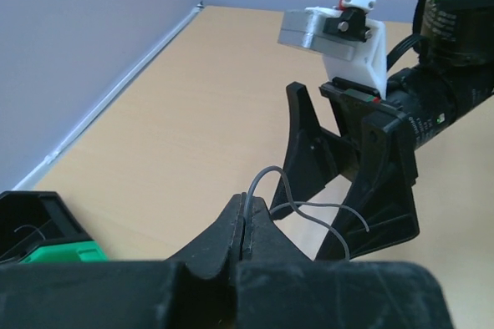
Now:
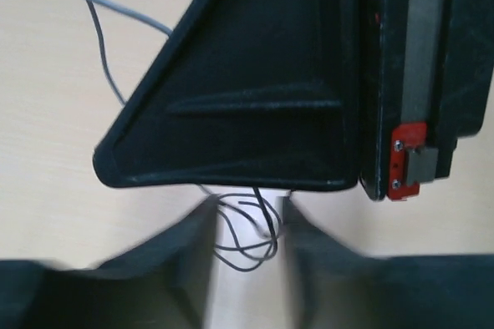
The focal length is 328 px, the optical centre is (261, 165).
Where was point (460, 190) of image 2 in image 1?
[469, 213]
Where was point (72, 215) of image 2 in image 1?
[208, 204]
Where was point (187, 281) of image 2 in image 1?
on the gripper
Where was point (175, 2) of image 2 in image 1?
[278, 84]
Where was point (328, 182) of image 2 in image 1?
moved
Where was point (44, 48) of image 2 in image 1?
[194, 108]
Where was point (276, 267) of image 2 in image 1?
hidden
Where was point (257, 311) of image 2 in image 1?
hidden
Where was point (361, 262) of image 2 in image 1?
on the gripper
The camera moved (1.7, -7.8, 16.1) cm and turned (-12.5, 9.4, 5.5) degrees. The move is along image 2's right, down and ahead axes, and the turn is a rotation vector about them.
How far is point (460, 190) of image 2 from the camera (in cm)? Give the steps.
In image 1: (469, 213)
Lens distortion: small
Without the rotation = (469, 213) rotated by (12.5, -9.4, -5.5) degrees = (400, 124)
Disparity in y = 124 - 190 = -66 px
Pixels from centre = 124 - 165 = -41 px
Depth = (focal length * move down - pixels from centre * move ahead) / disparity = (328 * (-7.8) - (-41) * 16.1) / (-66) = (-2558.4 - (-660.1)) / (-66) = -1898.3 / (-66) = 28.8 cm
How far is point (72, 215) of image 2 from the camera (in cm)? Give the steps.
In image 1: (208, 204)
Lens distortion: small
Without the rotation = (208, 204) rotated by (12.5, -9.4, -5.5) degrees = (152, 140)
Disparity in x = 152 - 72 = 80 px
Pixels from centre = 152 - 261 = -109 px
Depth = (focal length * move right - pixels from centre * move ahead) / disparity = (328 * 1.7 - (-109) * 16.1) / 80 = (557.6 - (-1754.9)) / 80 = 2312.5 / 80 = 28.9 cm
